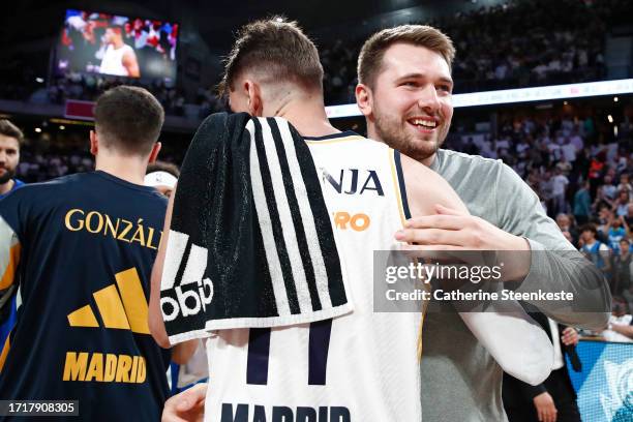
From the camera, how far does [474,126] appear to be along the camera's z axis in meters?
15.3

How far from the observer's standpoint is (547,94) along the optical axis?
515 inches

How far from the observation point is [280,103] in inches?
58.0

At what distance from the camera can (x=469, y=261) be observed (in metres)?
1.28

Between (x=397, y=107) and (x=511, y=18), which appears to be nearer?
(x=397, y=107)

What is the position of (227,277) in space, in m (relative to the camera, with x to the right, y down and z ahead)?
(-0.18, 0.14, 1.22)

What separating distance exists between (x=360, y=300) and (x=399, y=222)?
0.18 metres

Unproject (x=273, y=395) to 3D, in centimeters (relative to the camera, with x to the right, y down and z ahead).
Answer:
(-9, 38, 122)

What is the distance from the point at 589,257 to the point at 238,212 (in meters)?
1.17

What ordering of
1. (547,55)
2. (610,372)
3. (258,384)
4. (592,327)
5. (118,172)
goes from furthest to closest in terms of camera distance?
(547,55) > (610,372) > (118,172) > (592,327) > (258,384)

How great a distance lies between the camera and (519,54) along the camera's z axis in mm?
15125

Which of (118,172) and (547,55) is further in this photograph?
(547,55)

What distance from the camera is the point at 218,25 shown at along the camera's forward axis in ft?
75.8

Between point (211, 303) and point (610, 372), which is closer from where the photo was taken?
point (211, 303)

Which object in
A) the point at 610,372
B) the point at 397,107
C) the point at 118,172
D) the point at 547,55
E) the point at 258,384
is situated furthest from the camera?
the point at 547,55

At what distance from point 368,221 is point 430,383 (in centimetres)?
46

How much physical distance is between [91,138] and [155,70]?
2001cm

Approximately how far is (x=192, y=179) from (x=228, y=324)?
1.04ft

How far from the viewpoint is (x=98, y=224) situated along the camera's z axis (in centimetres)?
223

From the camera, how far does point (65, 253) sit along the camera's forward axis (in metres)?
2.16

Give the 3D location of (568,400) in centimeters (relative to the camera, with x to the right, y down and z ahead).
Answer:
(141, 106, 336)

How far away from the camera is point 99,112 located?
2.42 meters

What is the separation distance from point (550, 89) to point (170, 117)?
12204mm
